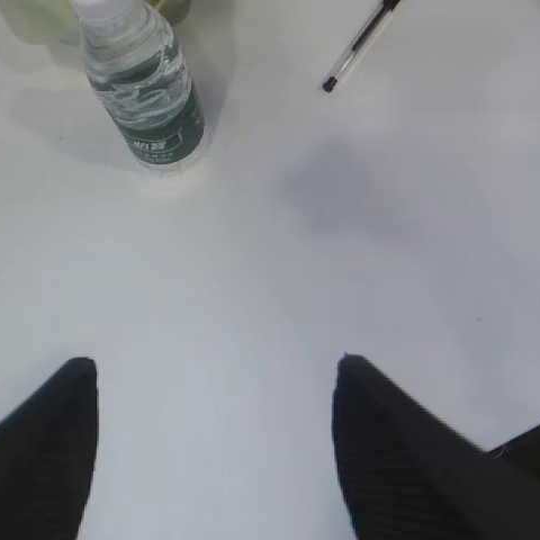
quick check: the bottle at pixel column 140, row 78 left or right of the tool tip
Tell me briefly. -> Going by the photo, left.
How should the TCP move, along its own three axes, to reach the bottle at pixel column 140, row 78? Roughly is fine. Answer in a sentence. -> You'd move 0.04 m left, 0.05 m up and 0.22 m forward.
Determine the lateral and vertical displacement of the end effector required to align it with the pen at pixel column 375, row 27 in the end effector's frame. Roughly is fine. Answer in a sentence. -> In the tool frame, pointing the fingers straight at the pen at pixel column 375, row 27 calls for a shift of 0.13 m right and 0.08 m up.
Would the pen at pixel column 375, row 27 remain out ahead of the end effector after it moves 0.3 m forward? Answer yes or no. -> yes
